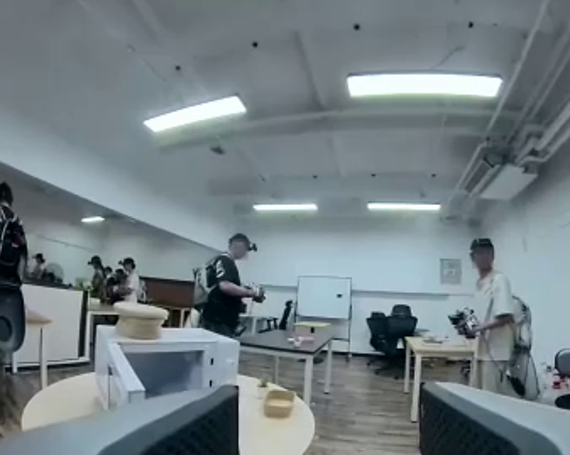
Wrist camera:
The depth of the point at (x=364, y=158) is 13.3 feet.
The actual distance between the point at (x=207, y=181) and the microwave at (x=166, y=361) is close to 16.9 feet.
The range from the camera to the point at (x=293, y=328) is 18.0 feet.
The point at (x=386, y=73) sits 5.8 feet from the camera.
The point at (x=207, y=181) sits deeper in the scene than the point at (x=232, y=378), by 15.7 feet.
